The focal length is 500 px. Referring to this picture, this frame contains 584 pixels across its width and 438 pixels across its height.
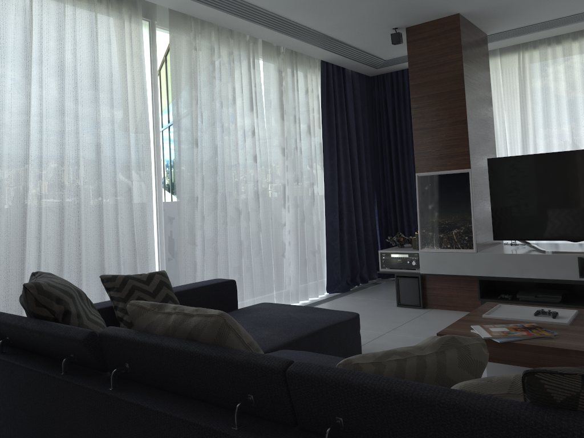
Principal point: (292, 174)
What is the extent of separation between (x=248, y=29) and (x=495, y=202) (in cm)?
260

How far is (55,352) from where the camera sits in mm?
1905

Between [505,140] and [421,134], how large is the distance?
60.3 inches

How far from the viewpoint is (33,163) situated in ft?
10.2

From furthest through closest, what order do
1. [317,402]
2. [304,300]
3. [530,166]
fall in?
[304,300] > [530,166] > [317,402]

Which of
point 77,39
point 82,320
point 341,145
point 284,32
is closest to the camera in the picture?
point 82,320

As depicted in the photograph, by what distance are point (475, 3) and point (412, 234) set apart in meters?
2.91

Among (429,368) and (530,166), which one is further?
(530,166)

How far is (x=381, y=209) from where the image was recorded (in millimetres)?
6300

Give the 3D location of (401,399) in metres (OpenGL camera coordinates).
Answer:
(0.23, -0.47, -1.04)

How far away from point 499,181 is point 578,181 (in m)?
0.58

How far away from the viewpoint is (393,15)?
4314 millimetres

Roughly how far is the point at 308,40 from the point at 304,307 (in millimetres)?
2623

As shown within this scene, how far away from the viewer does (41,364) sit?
191cm

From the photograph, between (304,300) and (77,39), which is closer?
(77,39)

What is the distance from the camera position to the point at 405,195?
6145 mm

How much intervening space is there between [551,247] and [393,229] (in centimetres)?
215

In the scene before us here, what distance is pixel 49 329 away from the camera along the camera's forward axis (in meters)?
1.85

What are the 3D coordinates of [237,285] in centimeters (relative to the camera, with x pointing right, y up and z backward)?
(-47, -96, -432)

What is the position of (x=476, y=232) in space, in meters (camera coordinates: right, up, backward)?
(1.55, -0.49, -4.24)

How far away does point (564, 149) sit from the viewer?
5.18m

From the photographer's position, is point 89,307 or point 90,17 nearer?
point 89,307

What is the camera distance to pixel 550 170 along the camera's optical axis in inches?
158
